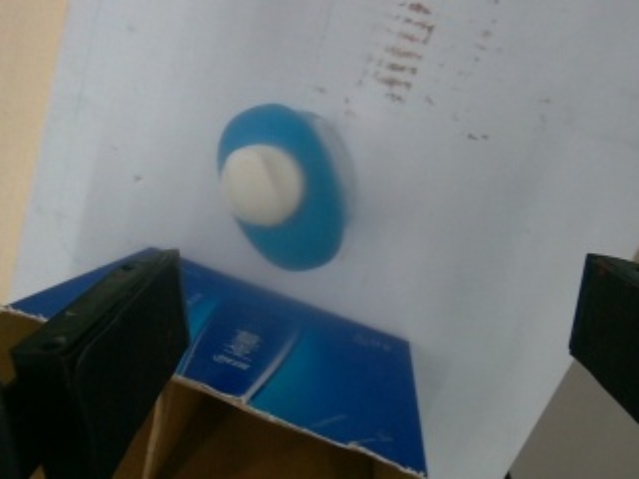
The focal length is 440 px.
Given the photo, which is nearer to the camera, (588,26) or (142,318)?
(142,318)

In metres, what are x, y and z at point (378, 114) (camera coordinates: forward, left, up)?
(0.354, -0.049, 0.102)

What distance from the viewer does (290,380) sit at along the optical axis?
27.2cm

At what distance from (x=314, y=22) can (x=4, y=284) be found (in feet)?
1.27

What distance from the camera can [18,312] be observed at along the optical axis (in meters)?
0.24

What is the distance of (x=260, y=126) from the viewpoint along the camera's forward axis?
0.20 metres

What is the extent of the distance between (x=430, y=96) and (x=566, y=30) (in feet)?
0.37

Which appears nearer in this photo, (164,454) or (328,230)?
(328,230)

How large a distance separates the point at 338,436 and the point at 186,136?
0.886 feet

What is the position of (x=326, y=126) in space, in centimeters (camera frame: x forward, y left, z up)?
(36.0, -0.6, 9.4)

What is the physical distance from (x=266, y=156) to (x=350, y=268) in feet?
0.73

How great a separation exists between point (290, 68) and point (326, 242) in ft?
0.65

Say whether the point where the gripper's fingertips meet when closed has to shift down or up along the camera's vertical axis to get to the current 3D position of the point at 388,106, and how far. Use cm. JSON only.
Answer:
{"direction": "up", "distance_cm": 11.6}

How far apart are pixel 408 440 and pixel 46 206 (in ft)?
1.20

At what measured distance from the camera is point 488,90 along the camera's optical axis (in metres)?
0.34

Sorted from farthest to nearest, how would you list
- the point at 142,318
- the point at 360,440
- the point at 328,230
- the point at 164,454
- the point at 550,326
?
the point at 550,326, the point at 164,454, the point at 360,440, the point at 328,230, the point at 142,318

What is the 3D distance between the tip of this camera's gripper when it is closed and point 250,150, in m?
0.08

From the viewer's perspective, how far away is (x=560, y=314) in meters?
0.37

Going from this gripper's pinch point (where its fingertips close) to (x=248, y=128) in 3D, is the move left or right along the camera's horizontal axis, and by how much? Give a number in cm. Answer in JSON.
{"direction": "left", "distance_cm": 4.6}

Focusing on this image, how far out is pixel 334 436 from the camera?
0.770 feet

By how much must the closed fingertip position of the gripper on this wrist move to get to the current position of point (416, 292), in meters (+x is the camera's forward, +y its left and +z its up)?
(0.268, -0.073, -0.039)

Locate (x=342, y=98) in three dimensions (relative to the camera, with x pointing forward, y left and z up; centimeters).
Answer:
(35.5, -1.9, 11.5)

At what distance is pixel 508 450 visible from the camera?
40.4 centimetres

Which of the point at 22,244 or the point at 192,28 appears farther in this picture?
the point at 22,244

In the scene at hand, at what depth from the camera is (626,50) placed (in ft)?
1.07

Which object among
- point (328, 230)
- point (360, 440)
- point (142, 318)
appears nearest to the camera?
point (142, 318)

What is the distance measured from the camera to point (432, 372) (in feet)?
1.30
